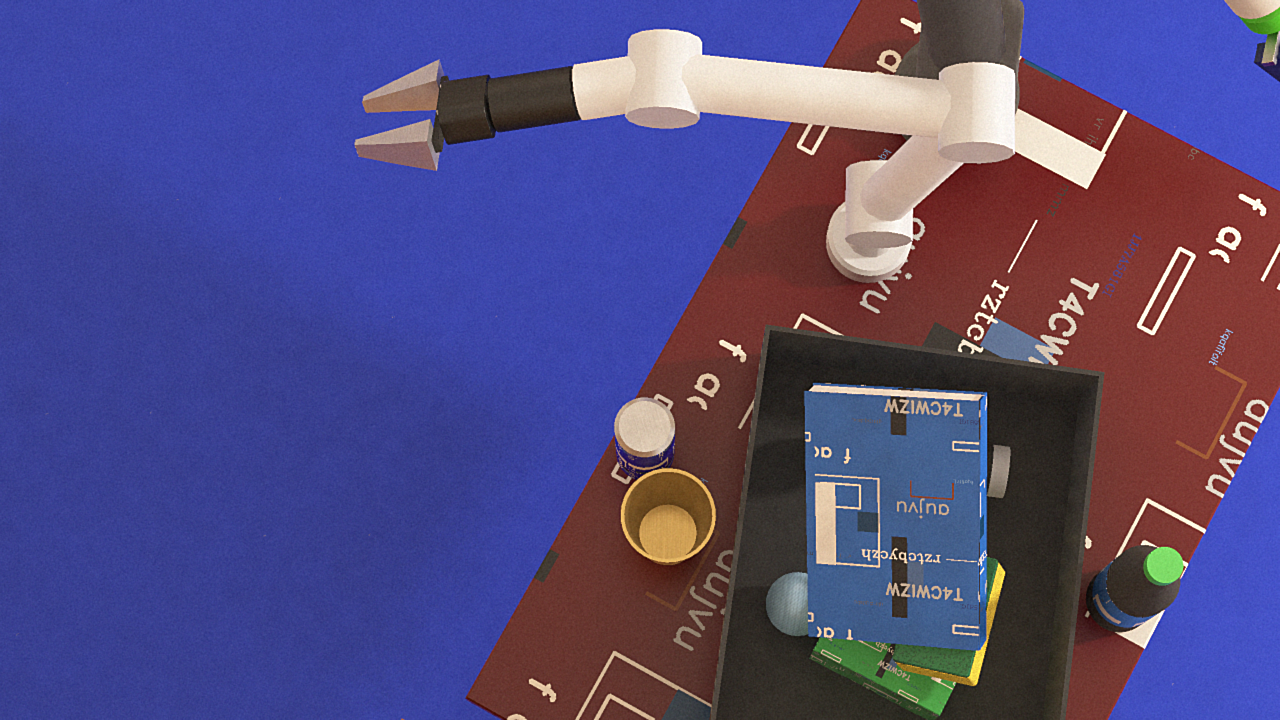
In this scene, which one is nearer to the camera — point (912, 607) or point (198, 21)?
point (912, 607)

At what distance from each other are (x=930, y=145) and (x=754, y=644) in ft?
1.722

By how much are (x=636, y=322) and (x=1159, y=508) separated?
0.862 m

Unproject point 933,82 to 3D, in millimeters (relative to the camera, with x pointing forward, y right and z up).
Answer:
(2128, 230, 217)

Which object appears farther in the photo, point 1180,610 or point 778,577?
point 1180,610

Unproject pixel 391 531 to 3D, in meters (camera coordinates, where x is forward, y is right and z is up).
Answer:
(3.129, -0.286, -0.197)

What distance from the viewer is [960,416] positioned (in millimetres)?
2273

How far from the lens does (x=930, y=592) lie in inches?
91.35

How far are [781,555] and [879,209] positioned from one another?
1.116 ft

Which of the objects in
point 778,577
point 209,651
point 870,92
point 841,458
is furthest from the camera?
point 209,651

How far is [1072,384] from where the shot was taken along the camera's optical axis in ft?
7.986

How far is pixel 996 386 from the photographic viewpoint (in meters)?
2.488

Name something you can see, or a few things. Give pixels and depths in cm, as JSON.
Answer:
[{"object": "cup", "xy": [668, 515], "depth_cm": 248.1}, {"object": "book", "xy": [896, 515], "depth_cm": 231.3}]

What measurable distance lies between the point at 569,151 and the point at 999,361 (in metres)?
0.955

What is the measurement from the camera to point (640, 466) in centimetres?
241.2

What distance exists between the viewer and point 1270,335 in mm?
2516

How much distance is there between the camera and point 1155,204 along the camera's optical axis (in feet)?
8.344

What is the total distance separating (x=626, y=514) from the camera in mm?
2389
